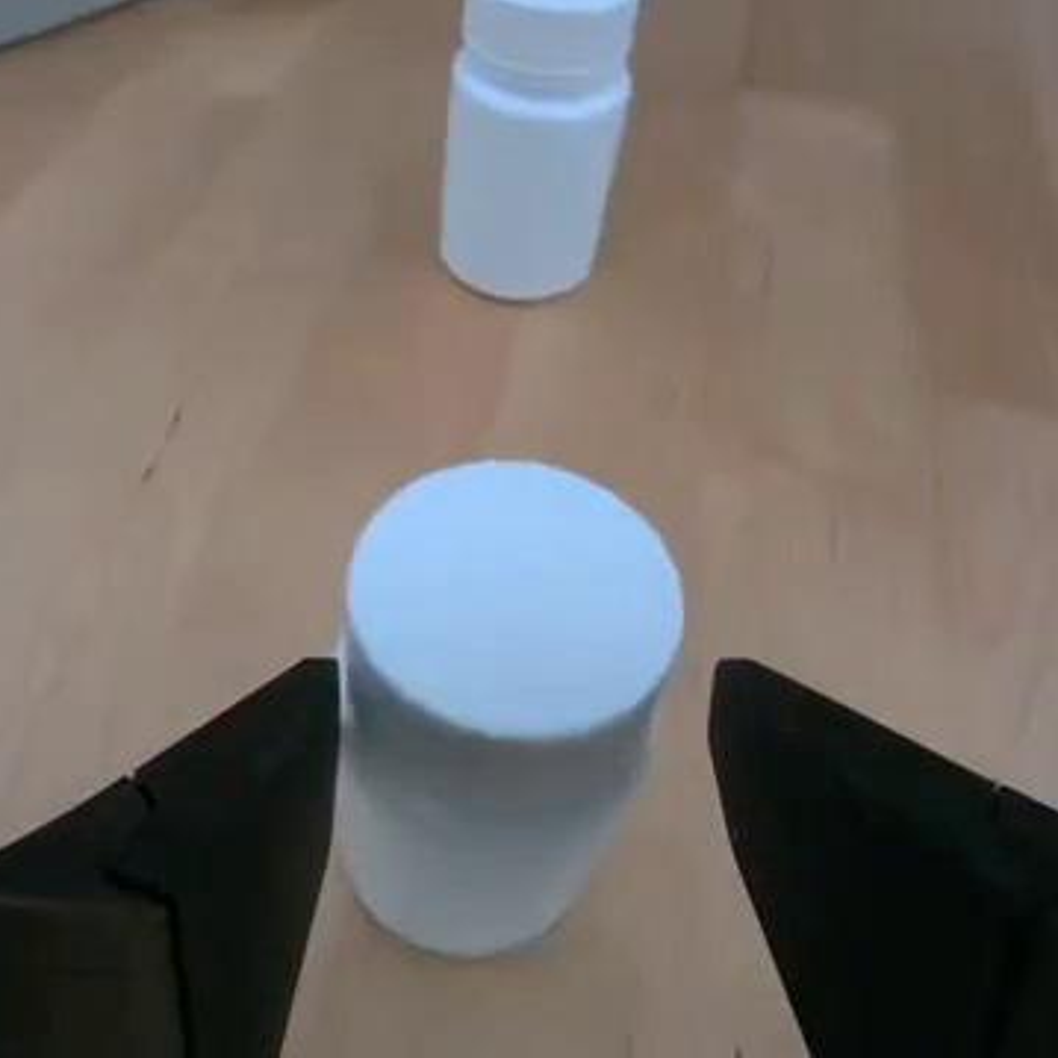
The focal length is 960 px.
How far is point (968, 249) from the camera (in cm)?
26.0
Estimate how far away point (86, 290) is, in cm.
23.1
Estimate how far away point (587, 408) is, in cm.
21.4
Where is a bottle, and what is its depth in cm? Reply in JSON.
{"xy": [540, 75], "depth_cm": 19.2}
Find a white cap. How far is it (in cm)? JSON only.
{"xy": [587, 42], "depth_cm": 18.7}
